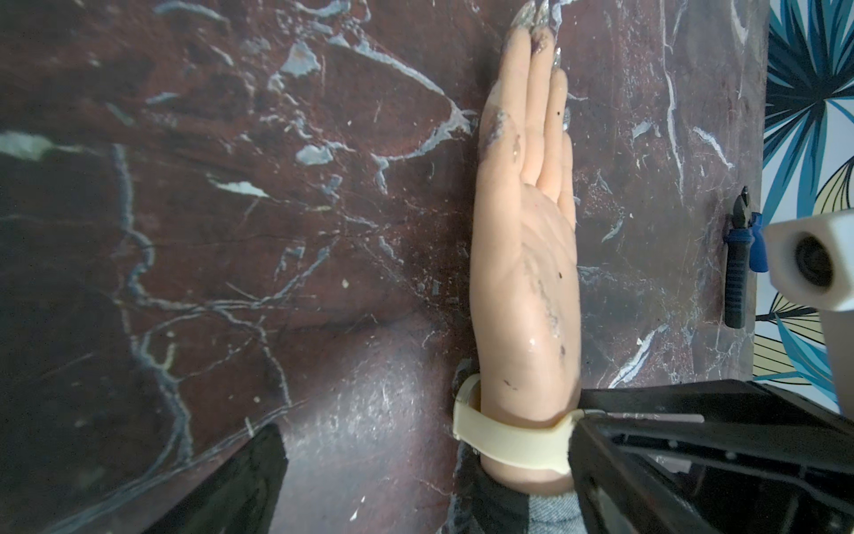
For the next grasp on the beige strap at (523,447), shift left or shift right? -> Horizontally, the beige strap at (523,447) is offset from the gripper to the right.
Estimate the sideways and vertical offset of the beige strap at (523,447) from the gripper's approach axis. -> The alignment correction needed for the beige strap at (523,447) in gripper coordinates is 4.0 cm to the right and 3.0 cm down.
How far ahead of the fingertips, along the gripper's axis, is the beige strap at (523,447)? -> The forward offset of the beige strap at (523,447) from the gripper's fingertips along the approach axis is 1.6 cm.
